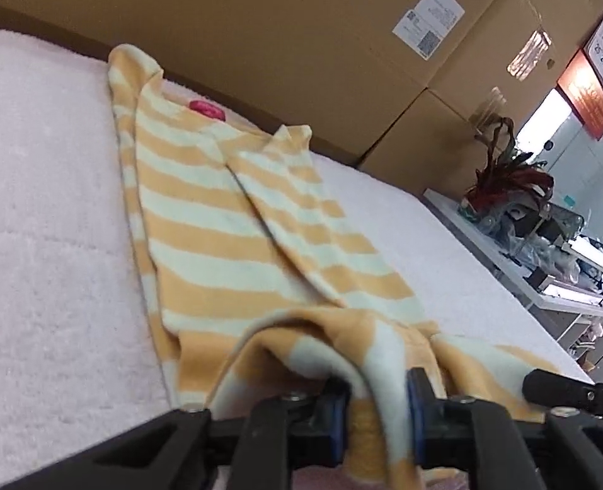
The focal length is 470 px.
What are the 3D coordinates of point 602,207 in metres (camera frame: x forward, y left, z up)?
(1.141, -0.849, 0.118)

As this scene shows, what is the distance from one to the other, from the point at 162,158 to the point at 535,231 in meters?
0.663

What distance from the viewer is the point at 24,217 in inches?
8.02

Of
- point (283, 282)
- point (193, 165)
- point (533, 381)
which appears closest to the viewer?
point (533, 381)

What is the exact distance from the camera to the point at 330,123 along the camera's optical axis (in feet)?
2.040

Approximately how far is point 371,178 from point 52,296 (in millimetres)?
530

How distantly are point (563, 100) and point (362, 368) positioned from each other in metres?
1.014

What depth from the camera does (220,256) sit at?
0.858 feet

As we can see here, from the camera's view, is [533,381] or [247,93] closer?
[533,381]

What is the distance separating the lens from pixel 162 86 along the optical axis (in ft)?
1.445

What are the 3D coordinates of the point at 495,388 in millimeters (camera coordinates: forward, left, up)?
(222, -99, -75)

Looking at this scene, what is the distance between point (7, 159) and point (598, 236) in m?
1.353

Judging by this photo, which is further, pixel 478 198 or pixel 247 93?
pixel 478 198

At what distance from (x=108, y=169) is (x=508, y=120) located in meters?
0.738

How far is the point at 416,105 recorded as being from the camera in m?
0.654

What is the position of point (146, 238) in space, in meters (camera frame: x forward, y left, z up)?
(0.234, 0.080, 0.004)

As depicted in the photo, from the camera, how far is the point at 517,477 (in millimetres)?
61

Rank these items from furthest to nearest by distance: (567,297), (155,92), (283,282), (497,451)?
(567,297) > (155,92) > (283,282) > (497,451)

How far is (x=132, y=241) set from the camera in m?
0.233

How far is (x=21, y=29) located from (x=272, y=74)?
29.8 centimetres

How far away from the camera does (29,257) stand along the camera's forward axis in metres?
0.186

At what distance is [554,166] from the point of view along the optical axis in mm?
1024

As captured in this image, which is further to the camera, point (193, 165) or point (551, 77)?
point (551, 77)
